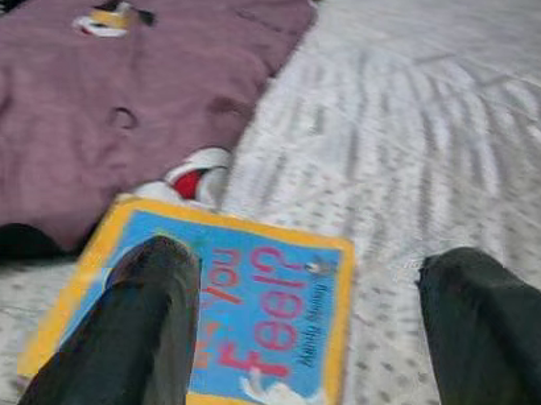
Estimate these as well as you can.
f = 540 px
Prompt: Do you think the spot at pixel (351, 242) or the spot at pixel (449, 304) is closer to the camera?
[A] the spot at pixel (449, 304)
[B] the spot at pixel (351, 242)
Response: A

Prompt: Looking at this photo, what's the depth of the spot at pixel (46, 168)?
[A] 101 mm
[B] 201 mm
[C] 790 mm
[D] 398 mm
Response: D

Prompt: Estimate the camera's range to the spot at pixel (82, 347).
[A] 124 mm
[B] 64 mm
Response: B

